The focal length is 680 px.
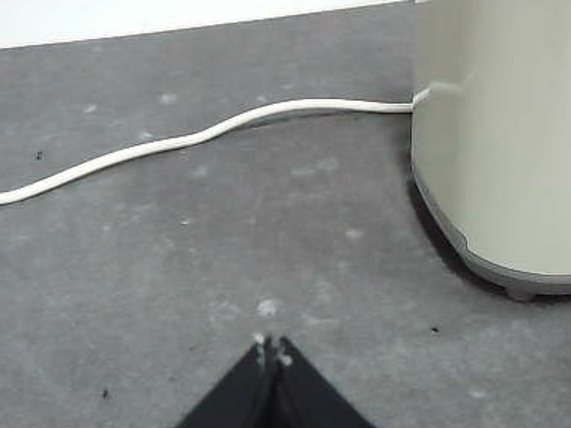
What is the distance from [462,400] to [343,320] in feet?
0.22

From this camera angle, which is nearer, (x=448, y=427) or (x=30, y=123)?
(x=448, y=427)

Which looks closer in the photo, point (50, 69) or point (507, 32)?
point (507, 32)

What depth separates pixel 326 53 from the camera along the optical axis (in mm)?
623

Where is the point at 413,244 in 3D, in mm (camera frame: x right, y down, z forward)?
(68, 16, 362)

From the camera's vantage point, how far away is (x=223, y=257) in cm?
36.5

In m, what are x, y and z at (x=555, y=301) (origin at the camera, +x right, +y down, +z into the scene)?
(0.123, 0.040, 0.314)

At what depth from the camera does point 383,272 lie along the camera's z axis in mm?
342

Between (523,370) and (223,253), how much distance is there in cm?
16.3

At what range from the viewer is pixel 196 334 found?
0.32 meters

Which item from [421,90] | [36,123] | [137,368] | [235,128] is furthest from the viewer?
[36,123]

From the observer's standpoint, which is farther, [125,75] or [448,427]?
[125,75]

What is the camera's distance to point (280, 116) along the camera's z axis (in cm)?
51.5

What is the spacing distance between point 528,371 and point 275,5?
1.840ft

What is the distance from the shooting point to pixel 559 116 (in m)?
0.26

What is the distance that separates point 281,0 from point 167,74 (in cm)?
19.7

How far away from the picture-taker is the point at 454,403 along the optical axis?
0.27 meters

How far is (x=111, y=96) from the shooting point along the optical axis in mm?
577

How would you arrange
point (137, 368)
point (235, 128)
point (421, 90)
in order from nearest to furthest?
point (137, 368) → point (421, 90) → point (235, 128)

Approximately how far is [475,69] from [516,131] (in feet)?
0.10

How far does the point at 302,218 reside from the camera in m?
0.39

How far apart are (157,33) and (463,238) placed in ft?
1.63

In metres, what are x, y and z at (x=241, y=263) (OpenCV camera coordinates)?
(-0.023, 0.026, 0.358)
